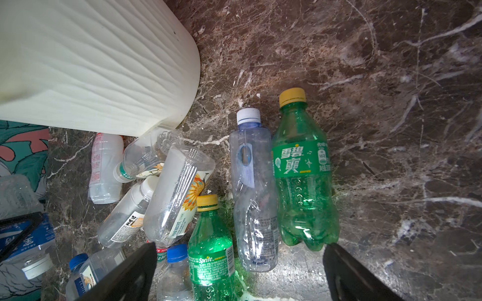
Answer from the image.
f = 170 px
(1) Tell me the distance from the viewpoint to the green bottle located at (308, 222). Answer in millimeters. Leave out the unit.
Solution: 164
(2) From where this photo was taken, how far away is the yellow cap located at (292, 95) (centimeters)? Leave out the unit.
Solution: 19
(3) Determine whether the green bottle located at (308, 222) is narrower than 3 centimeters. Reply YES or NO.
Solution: NO
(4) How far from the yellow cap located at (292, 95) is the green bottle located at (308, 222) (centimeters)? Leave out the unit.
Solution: 13
